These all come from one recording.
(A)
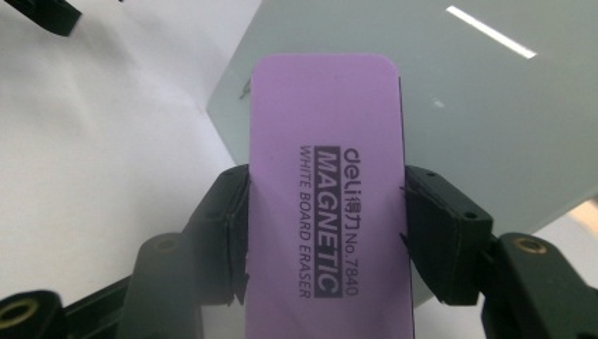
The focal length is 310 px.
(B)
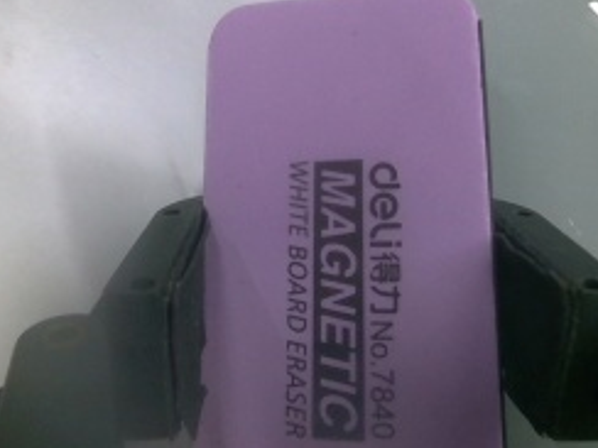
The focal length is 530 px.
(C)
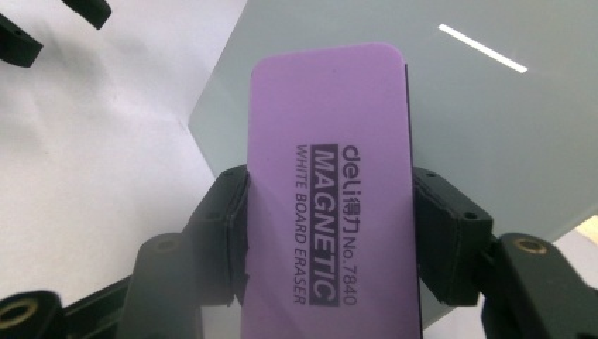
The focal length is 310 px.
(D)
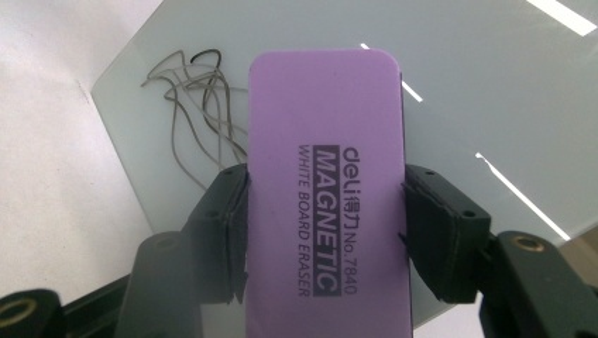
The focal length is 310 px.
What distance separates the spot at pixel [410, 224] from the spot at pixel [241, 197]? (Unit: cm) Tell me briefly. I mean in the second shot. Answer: 2.7 cm or so.
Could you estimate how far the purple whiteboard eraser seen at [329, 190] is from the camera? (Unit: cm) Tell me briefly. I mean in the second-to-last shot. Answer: Somewhere near 8.0 cm.
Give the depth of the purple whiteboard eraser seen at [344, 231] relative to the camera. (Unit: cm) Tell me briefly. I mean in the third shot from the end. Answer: The camera is 8.1 cm from the purple whiteboard eraser seen at [344, 231].
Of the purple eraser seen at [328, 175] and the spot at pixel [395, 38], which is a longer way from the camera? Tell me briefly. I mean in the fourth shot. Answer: The spot at pixel [395, 38] lies farther out.
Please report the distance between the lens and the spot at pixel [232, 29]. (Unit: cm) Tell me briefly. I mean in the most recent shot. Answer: Depth: 16.0 cm.
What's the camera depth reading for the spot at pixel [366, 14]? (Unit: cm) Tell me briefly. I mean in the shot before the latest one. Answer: I'd estimate 15.0 cm.
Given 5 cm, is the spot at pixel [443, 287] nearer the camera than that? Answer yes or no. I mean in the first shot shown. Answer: No.
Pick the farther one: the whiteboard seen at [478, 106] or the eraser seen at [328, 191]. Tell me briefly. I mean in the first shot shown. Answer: The whiteboard sits farther back.
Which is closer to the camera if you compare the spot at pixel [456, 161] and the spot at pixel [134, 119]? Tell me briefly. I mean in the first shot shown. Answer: The spot at pixel [456, 161].
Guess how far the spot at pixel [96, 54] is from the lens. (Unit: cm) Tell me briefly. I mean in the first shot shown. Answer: Close to 27.8 cm.
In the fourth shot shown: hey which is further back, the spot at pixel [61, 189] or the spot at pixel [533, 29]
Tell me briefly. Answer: The spot at pixel [61, 189] lies farther out.
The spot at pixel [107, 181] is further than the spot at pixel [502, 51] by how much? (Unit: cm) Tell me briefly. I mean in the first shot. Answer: The spot at pixel [107, 181] sits 7.7 cm further back.
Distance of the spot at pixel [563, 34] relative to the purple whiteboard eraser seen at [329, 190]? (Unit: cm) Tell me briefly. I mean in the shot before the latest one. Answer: My estimate is 9.8 cm.
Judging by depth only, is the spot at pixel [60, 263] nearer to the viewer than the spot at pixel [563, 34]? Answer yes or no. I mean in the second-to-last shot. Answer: No.
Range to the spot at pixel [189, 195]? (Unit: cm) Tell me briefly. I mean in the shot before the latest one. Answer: Close to 21.1 cm.
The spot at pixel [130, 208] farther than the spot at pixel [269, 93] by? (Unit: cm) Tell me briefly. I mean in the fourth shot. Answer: 8.0 cm farther.
